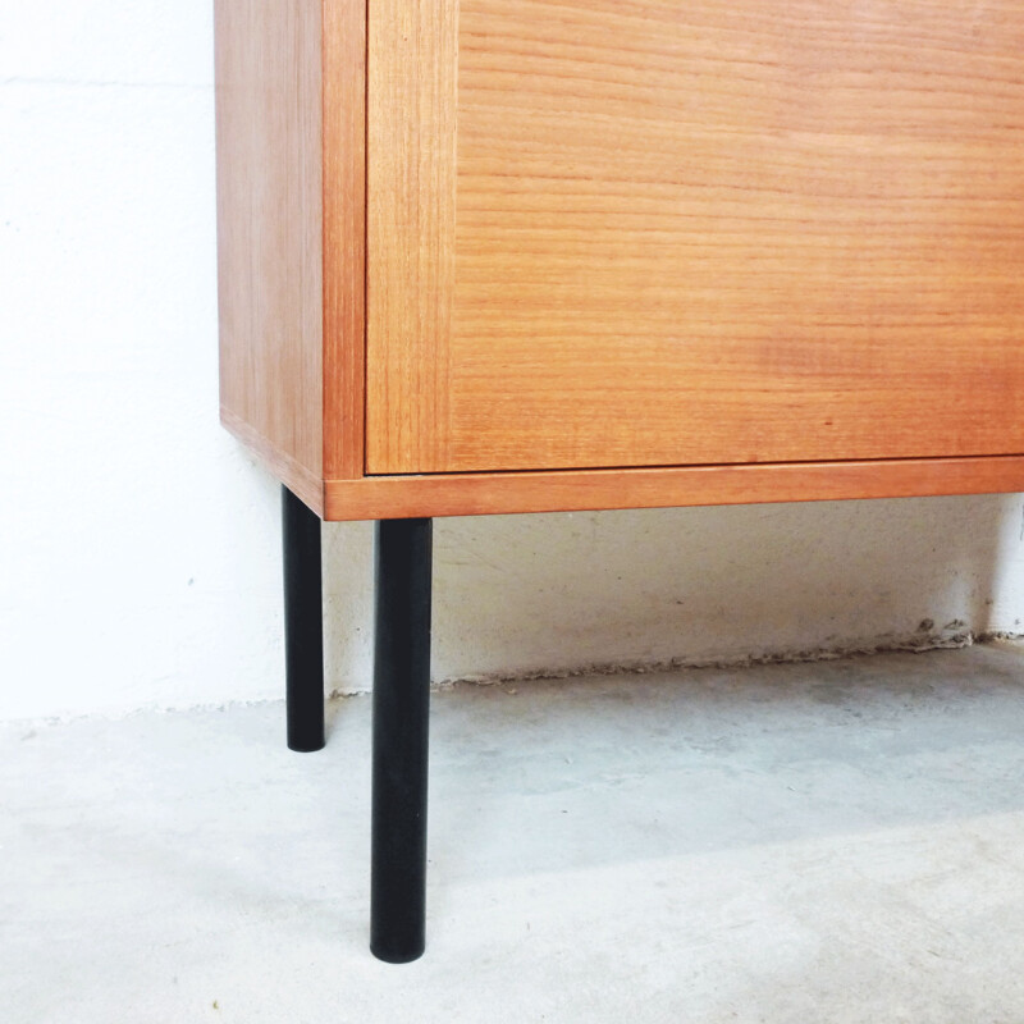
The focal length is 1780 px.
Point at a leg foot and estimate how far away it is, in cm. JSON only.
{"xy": [401, 741], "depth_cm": 87.5}
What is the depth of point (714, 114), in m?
0.851
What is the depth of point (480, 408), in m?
0.840
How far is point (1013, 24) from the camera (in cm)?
89.1
